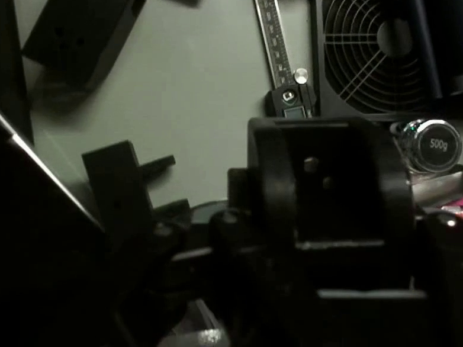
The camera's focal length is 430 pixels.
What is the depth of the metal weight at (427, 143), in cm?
27.4
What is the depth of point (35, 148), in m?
0.307
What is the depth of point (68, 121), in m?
0.311
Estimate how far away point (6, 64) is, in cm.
28.7
